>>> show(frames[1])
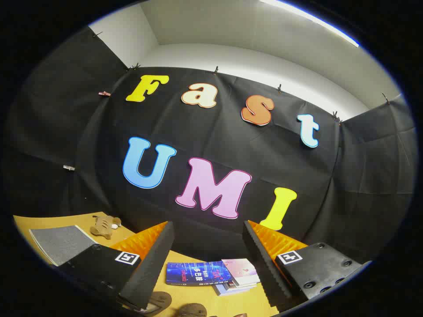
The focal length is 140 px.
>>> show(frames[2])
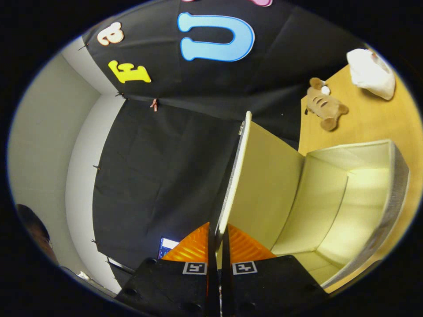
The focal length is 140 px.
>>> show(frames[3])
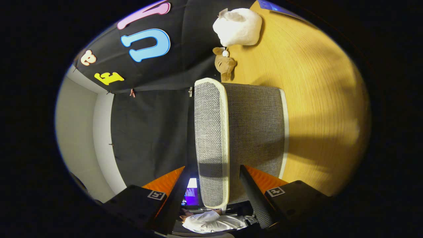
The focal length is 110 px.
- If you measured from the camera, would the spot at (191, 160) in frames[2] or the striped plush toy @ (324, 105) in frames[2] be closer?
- The striped plush toy @ (324, 105) in frames[2] is closest.
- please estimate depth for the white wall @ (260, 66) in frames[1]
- Depth: 1.030 metres.
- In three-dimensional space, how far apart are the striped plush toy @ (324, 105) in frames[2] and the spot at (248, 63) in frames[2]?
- roughly 0.407 metres
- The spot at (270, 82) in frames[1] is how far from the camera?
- Somewhere near 0.977 metres.
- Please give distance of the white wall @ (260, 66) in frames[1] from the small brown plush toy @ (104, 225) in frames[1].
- They're about 1.809 metres apart.
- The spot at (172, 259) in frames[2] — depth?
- Estimated at 0.068 metres.
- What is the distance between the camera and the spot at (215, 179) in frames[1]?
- Somewhere near 0.799 metres.
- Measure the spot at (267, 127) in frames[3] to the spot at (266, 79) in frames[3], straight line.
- That's roughly 0.162 metres.
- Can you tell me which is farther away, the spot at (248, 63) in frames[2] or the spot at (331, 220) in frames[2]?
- The spot at (248, 63) in frames[2] is further away.
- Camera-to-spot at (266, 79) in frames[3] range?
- Approximately 0.242 metres.
